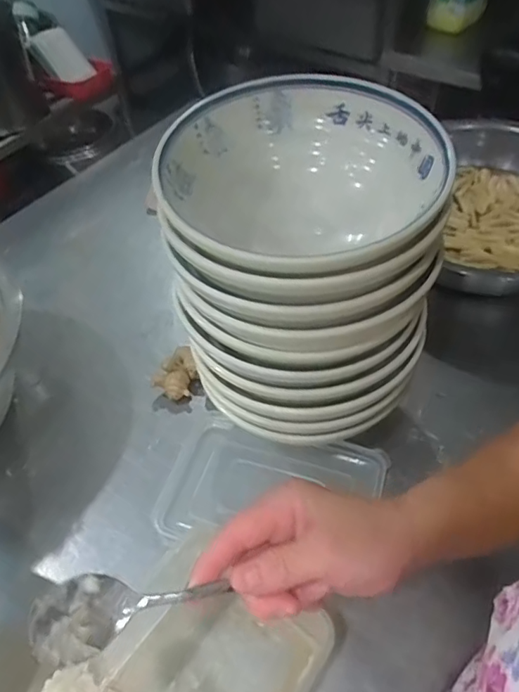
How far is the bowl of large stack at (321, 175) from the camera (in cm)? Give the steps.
Endpoints: (152, 173), (455, 173)
Actual size ≈ 23.2 cm
Apparent size = 455 − 152 = 303 px
Focal length ≈ 540 px
Distance = focal length × actual size ÷ apparent size = 540 × 23.2 ÷ 303 = 41.3 cm
